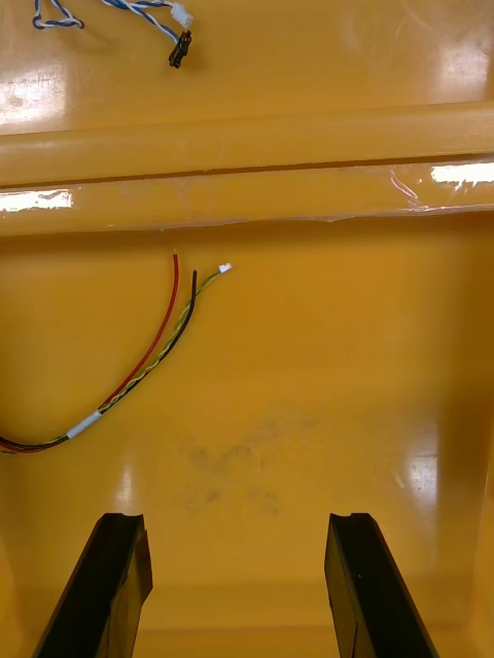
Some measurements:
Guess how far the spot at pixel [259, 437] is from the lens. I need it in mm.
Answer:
roughly 231 mm
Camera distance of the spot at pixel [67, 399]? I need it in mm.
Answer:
roughly 226 mm
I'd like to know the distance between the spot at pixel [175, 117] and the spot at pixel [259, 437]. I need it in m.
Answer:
roughly 0.170 m
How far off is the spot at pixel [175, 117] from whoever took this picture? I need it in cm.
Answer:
roughly 18.3 cm
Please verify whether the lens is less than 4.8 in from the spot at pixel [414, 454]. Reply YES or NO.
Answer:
NO
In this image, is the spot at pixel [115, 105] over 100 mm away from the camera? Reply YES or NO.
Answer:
YES
